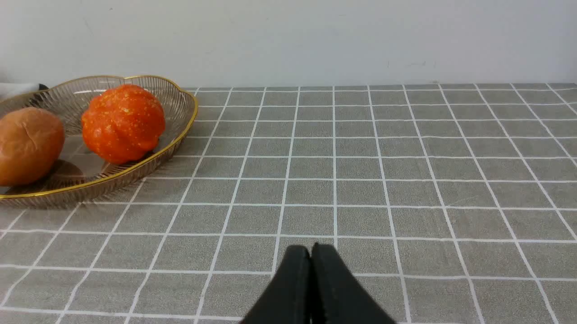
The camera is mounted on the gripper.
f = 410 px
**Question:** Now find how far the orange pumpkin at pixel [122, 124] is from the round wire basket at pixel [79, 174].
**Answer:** ~3.1 inches.

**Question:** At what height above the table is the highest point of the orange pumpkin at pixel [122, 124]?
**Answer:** ~2.9 inches.

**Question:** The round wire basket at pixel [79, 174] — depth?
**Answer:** ~16.7 inches.

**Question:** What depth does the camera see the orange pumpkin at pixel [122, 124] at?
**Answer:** ~15.7 inches.

